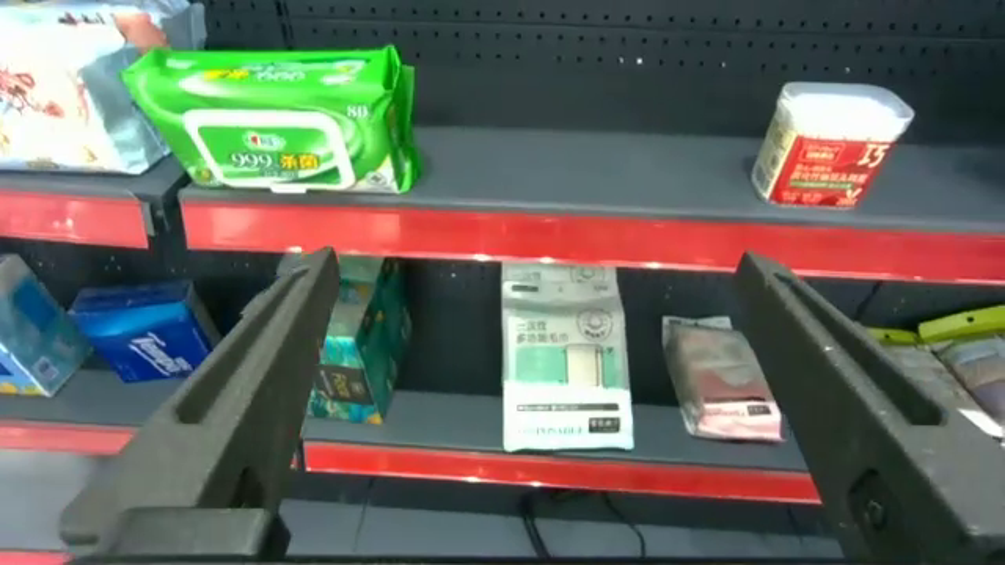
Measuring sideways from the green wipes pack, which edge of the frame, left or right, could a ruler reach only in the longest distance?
right
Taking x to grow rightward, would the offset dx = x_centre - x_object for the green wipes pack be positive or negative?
positive
